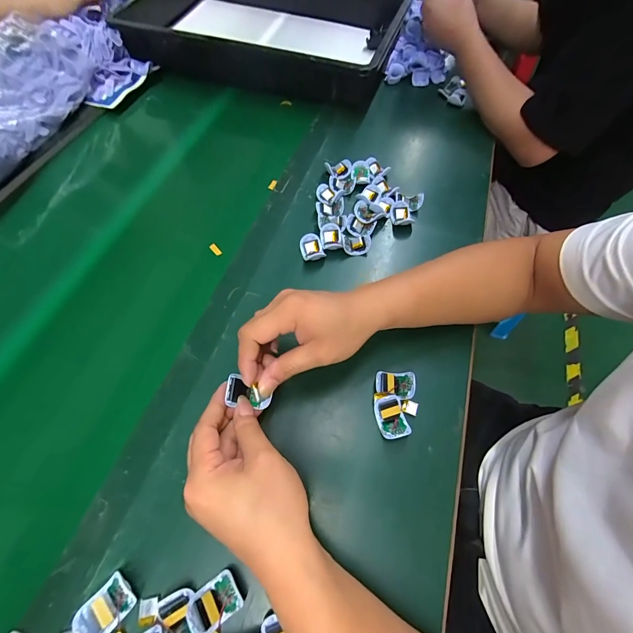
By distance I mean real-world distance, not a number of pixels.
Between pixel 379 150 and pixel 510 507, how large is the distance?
567mm

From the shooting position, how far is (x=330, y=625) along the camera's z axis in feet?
0.67

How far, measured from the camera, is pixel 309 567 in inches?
8.44

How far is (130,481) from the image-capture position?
0.32 metres

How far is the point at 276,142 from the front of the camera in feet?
2.37

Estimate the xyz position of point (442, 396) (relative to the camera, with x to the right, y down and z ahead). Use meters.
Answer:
(0.142, 0.090, 0.356)

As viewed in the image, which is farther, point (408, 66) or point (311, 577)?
point (408, 66)

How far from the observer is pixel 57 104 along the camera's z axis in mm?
581

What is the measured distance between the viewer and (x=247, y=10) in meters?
0.79

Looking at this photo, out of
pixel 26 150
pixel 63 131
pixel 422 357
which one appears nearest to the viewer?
pixel 422 357

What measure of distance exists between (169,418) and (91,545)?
4.61 inches

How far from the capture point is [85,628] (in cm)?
25.7

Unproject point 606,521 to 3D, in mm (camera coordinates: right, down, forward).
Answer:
(213, 150, 230)

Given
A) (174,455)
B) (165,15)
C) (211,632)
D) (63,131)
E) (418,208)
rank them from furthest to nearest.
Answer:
(165,15) > (63,131) > (418,208) > (174,455) > (211,632)

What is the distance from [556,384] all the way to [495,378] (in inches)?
7.97

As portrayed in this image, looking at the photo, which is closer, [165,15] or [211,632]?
[211,632]

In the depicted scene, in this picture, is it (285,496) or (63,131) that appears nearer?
(285,496)

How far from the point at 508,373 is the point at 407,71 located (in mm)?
1039

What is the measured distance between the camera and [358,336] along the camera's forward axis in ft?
0.97

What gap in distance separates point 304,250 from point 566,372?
3.913 ft

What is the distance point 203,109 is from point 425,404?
0.73 m

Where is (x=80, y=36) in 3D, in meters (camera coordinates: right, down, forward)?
(-0.470, -0.560, 0.642)

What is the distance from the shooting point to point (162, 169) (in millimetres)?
1238
